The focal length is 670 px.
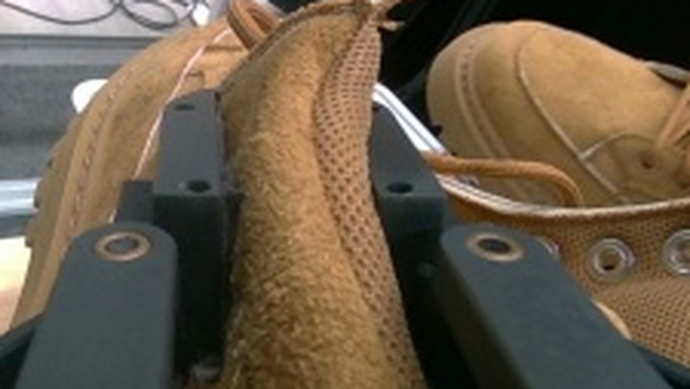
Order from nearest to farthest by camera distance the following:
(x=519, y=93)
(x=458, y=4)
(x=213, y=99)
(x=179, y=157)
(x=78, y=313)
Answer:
1. (x=78, y=313)
2. (x=179, y=157)
3. (x=213, y=99)
4. (x=519, y=93)
5. (x=458, y=4)

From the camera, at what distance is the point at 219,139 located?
9.7 cm

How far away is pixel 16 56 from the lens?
1559 millimetres

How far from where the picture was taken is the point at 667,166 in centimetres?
31.6

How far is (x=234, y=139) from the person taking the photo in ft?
0.324

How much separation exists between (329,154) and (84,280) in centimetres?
3.8

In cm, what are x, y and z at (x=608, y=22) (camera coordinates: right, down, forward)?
(52.5, -35.1, 143.9)

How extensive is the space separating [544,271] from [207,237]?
38 mm

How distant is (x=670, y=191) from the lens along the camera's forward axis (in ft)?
1.034

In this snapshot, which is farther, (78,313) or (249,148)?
(249,148)

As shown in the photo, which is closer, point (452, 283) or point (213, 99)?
point (452, 283)

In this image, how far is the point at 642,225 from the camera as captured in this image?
5.98 inches

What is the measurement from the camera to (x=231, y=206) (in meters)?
0.086

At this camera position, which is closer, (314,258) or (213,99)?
(314,258)

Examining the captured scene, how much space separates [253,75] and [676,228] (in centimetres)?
9.3

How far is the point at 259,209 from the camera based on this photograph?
8.5 centimetres

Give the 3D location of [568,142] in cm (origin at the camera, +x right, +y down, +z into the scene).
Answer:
(10.2, -2.5, 33.1)

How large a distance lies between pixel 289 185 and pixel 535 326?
0.113 ft

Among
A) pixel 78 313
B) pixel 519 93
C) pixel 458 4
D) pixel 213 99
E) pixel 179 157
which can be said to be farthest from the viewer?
pixel 458 4

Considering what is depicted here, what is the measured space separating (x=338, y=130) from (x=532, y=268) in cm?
3.2

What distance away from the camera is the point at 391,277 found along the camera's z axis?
82mm

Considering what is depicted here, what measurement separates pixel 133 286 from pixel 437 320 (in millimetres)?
36

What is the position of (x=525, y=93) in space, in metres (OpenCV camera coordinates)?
(0.087, -0.050, 0.344)
